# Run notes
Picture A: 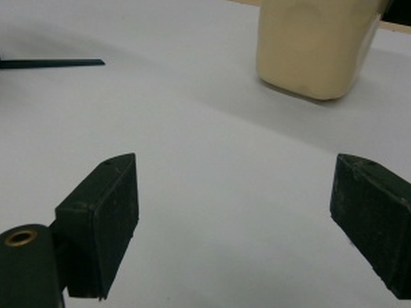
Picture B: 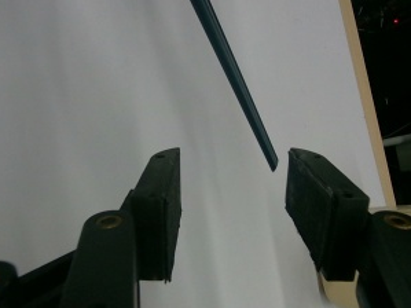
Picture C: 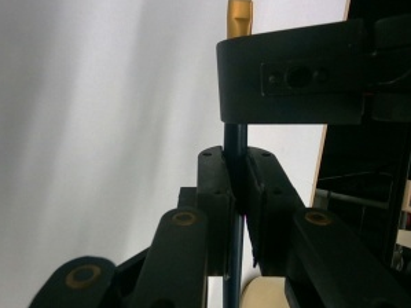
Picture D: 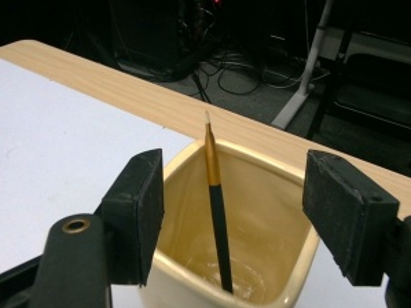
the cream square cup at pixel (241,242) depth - 22 centimetres.
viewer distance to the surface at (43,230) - 25 centimetres.
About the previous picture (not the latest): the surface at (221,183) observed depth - 8 centimetres.
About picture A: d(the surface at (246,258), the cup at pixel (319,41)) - 16 centimetres.
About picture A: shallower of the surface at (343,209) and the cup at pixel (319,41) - The surface at (343,209).
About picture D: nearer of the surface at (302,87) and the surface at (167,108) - The surface at (167,108).
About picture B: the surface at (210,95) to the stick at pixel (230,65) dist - 10 centimetres.
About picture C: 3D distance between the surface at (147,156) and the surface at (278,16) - 20 centimetres.
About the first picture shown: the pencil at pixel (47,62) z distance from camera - 31 centimetres.
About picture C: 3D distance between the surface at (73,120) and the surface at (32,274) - 7 centimetres.
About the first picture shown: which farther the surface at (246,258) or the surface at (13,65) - The surface at (13,65).
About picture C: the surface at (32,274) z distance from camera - 12 centimetres.
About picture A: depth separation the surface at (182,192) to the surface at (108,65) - 12 centimetres.
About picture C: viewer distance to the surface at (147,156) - 17 centimetres.
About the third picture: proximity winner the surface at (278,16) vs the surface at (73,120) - The surface at (73,120).
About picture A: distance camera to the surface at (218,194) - 19 centimetres.
